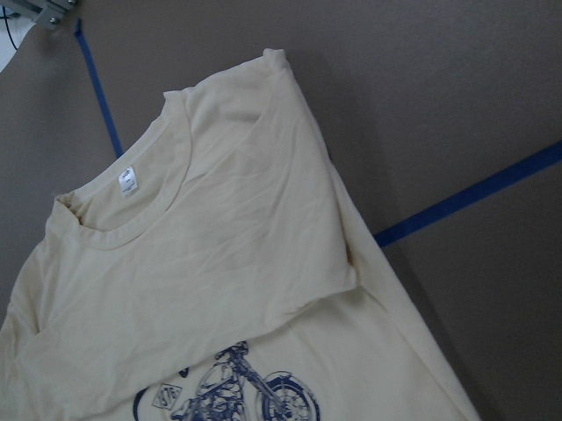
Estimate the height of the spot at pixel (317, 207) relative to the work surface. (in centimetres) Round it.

2 cm

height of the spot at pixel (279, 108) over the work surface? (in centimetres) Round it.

2 cm

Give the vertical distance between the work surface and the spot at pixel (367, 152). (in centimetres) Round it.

0 cm

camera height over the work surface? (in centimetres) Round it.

27 cm

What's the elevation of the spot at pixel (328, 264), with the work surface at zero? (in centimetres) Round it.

3 cm

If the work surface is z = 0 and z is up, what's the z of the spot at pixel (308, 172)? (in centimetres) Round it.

2 cm

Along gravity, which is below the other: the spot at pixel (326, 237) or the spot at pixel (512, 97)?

the spot at pixel (512, 97)

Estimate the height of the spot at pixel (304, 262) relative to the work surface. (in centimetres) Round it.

2 cm

